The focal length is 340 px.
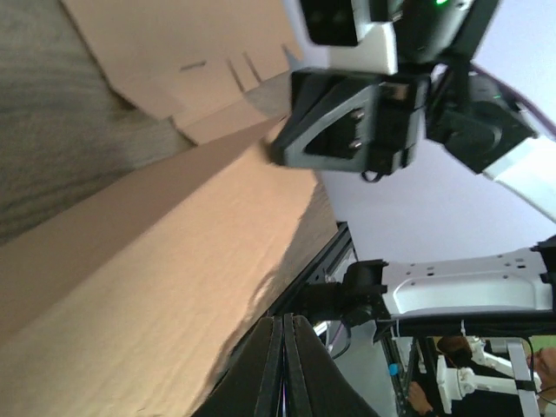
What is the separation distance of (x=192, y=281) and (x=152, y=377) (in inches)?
1.56

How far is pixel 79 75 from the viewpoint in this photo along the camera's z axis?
31.7 centimetres

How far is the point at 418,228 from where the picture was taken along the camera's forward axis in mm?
781

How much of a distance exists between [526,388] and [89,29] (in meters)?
0.966

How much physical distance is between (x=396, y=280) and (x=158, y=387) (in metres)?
0.419

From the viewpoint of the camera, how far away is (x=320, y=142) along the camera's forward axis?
0.250 m

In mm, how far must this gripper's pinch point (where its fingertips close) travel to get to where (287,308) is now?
458

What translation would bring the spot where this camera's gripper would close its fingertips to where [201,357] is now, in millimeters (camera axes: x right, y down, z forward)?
(-32, 22, 37)

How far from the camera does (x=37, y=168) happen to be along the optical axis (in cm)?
27.0

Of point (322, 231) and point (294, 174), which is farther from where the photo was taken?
point (322, 231)

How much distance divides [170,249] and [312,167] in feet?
0.374

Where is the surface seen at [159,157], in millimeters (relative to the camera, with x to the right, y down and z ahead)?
(-137, -60, 381)

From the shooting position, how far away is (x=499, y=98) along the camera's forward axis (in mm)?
284

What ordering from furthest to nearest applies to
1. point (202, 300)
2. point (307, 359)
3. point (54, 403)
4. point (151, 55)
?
point (151, 55)
point (202, 300)
point (54, 403)
point (307, 359)

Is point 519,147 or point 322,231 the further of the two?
point 322,231

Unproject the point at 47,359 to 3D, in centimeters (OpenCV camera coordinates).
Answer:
(-6.6, 4.1, 9.4)

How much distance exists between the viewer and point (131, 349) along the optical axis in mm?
111

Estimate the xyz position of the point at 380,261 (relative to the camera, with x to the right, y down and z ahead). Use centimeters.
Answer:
(15.0, 7.6, 51.9)

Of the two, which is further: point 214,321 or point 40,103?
point 40,103

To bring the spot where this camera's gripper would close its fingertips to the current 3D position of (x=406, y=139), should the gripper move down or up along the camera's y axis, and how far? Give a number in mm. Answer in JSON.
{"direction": "up", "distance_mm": 86}

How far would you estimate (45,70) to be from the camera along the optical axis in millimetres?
292

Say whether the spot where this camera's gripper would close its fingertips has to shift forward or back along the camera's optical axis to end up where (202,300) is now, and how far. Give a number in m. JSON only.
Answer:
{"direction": "forward", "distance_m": 0.048}

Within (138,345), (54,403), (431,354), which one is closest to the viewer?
(54,403)

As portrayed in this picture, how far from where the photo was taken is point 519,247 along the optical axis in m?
0.707

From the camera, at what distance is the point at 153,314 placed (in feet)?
0.400

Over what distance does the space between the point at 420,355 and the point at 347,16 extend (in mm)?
1438

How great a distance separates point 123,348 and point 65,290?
0.026 metres
